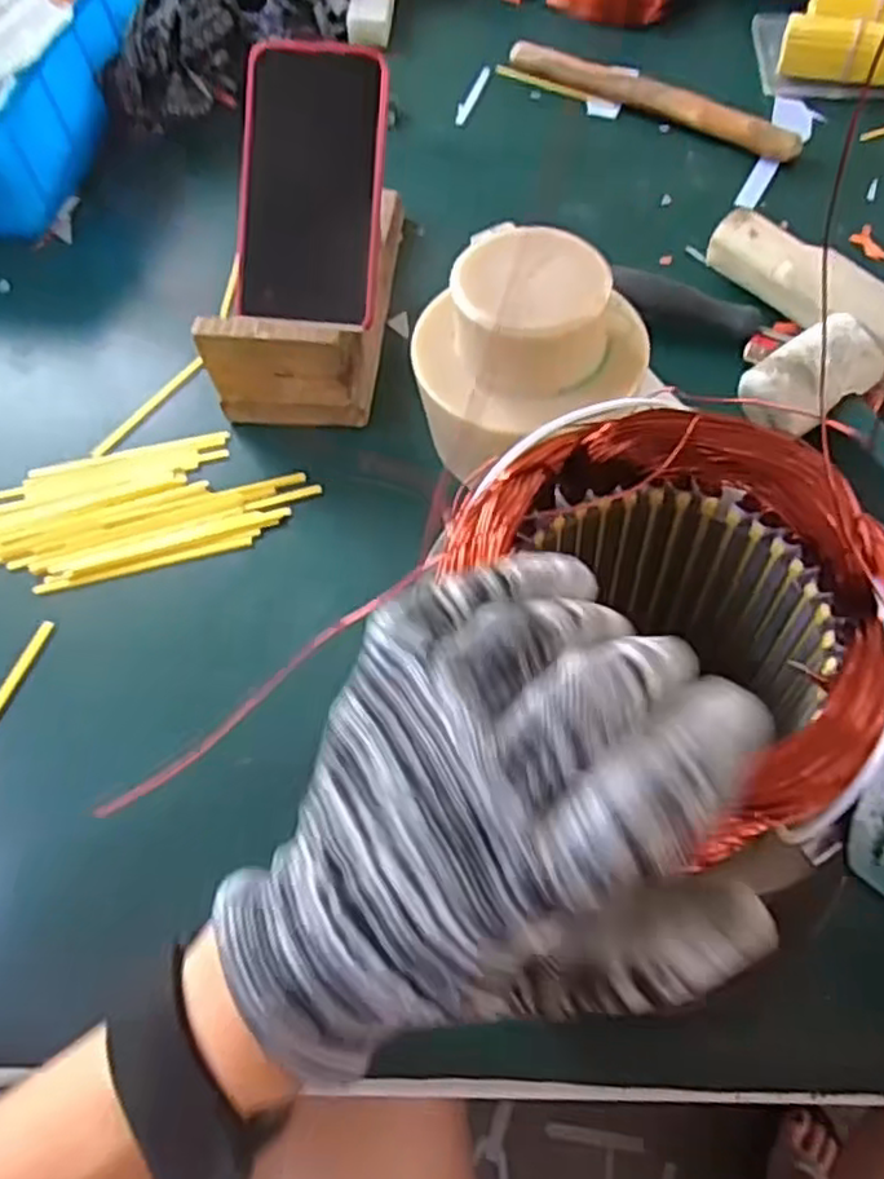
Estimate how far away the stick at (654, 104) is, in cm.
65.9
